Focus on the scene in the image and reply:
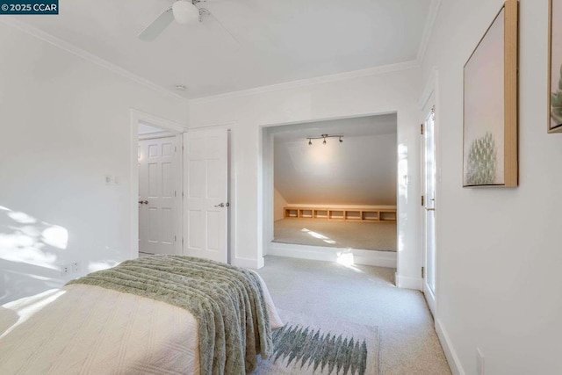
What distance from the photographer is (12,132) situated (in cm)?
207

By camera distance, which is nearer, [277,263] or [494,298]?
[494,298]

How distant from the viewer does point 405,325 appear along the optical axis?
2088mm

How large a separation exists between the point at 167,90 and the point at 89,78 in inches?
41.0

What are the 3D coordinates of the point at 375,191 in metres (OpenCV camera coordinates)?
(2.58, 0.10, 6.57)

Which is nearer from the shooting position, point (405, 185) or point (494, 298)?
point (494, 298)

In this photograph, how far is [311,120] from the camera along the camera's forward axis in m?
3.37

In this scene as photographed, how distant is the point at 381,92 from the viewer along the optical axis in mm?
2980

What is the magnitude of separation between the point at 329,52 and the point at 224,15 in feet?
3.82

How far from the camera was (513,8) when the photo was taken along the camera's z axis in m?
0.84

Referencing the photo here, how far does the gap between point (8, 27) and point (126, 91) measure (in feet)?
3.56

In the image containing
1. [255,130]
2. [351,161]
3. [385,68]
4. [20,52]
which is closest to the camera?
[20,52]

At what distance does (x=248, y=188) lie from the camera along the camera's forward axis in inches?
144

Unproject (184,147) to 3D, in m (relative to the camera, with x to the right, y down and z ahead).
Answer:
(-1.58, -0.65, 3.96)

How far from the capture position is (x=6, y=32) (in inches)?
80.4

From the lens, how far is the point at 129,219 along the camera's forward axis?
308 cm

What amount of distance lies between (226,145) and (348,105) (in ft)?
6.03

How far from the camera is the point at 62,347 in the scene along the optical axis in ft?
2.90

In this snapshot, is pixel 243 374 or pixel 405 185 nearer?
pixel 243 374

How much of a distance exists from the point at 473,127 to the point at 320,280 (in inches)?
97.4

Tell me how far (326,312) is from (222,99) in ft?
10.8

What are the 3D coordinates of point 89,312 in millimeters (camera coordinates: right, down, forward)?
(-892, 580, 1119)

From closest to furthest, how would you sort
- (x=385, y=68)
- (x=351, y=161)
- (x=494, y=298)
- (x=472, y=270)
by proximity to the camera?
(x=494, y=298) < (x=472, y=270) < (x=385, y=68) < (x=351, y=161)
